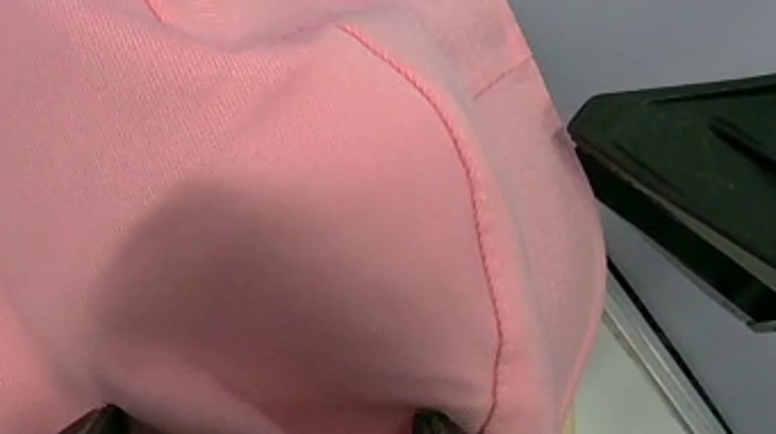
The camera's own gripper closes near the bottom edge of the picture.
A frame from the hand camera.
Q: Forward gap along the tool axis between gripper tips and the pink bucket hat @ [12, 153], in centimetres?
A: 3.4
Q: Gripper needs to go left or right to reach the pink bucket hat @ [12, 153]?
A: left
